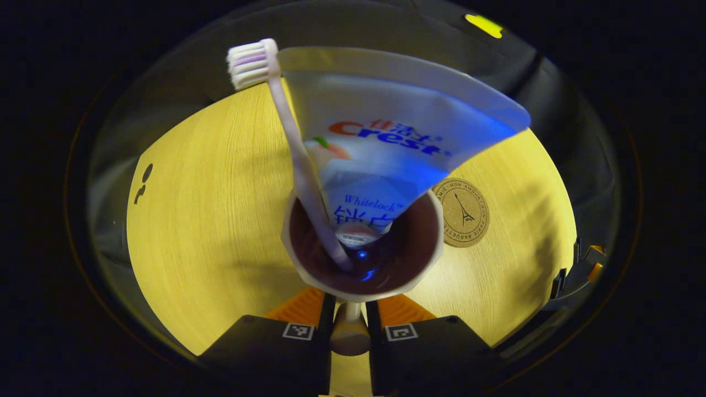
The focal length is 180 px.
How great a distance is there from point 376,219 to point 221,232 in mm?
202

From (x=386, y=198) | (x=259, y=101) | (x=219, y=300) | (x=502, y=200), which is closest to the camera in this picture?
(x=386, y=198)

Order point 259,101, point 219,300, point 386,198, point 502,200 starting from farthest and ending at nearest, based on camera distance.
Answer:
point 259,101 → point 502,200 → point 219,300 → point 386,198

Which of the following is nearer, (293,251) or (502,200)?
(293,251)

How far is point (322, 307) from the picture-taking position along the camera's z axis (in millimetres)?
88

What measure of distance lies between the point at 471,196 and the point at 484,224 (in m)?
0.047

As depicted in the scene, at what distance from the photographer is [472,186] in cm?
19.7

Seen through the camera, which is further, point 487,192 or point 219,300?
point 487,192

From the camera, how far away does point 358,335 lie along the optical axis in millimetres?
67

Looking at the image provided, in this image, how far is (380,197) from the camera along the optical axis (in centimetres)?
6.1

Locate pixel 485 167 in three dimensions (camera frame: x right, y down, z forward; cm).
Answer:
(20.5, -6.3, 20.9)

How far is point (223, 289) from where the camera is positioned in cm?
15.0

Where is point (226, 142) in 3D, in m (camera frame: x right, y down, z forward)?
(-0.199, -0.110, 0.213)

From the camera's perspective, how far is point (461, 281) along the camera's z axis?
159 mm

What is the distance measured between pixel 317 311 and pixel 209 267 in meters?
0.180

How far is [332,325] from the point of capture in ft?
0.254

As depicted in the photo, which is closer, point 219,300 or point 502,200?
point 219,300

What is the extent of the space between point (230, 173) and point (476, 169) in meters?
0.346

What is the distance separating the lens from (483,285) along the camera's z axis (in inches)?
6.10

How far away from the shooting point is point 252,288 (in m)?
0.154

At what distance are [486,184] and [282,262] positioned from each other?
0.939 ft

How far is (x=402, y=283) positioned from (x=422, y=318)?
0.109ft

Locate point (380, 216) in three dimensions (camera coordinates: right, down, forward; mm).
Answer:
(11, 6, 69)
